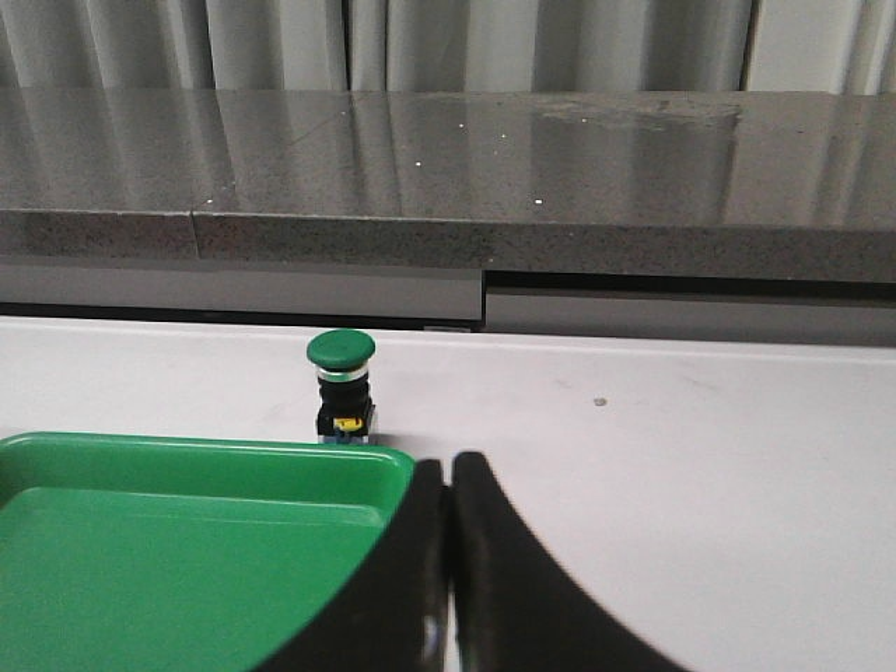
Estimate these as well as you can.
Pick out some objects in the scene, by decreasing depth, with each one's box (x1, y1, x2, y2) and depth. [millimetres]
black jar with green lid: [307, 329, 375, 444]; 375 mm
green plastic tray: [0, 433, 413, 672]; 350 mm

